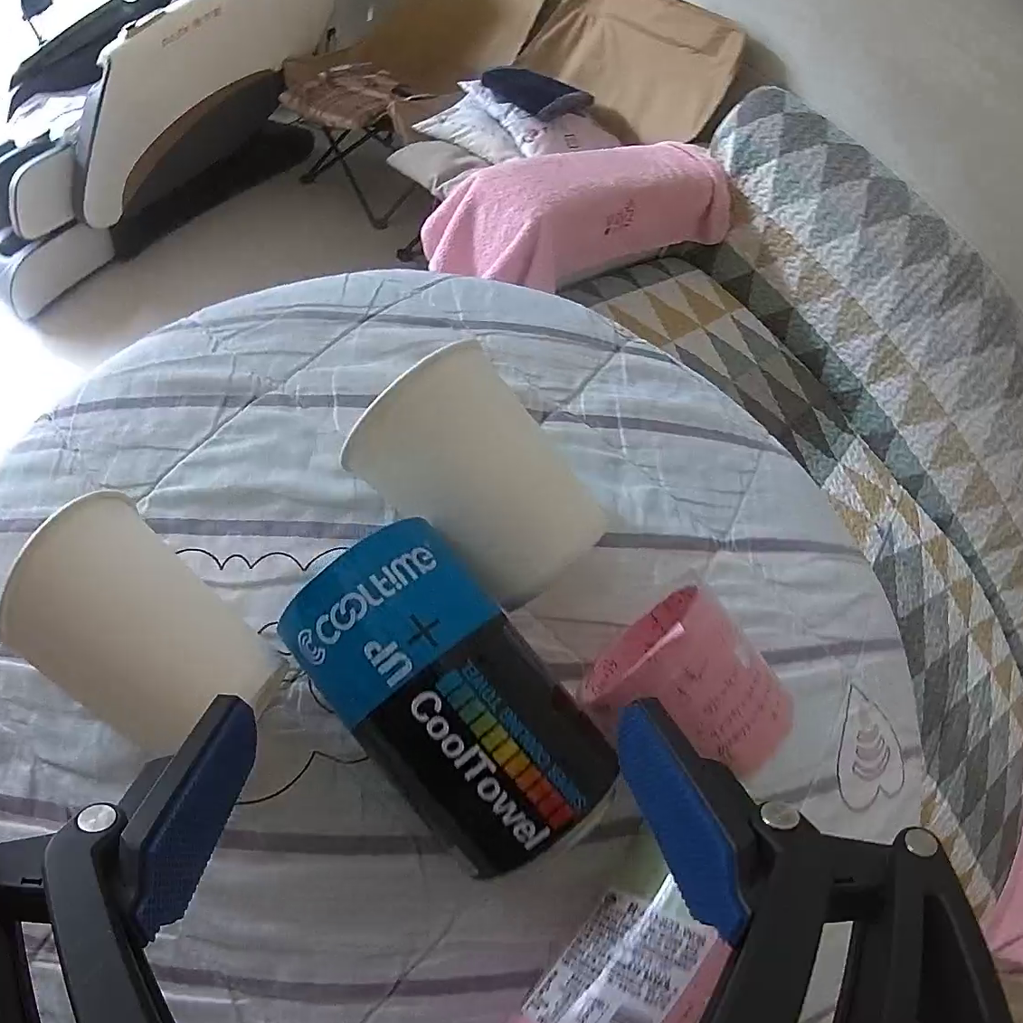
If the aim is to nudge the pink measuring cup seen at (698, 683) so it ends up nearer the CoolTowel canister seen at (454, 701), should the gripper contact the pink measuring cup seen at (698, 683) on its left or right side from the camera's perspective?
right
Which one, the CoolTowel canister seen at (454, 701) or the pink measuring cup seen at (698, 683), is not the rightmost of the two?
the CoolTowel canister
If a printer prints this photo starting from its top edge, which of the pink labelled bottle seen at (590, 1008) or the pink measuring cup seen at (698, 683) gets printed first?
the pink measuring cup
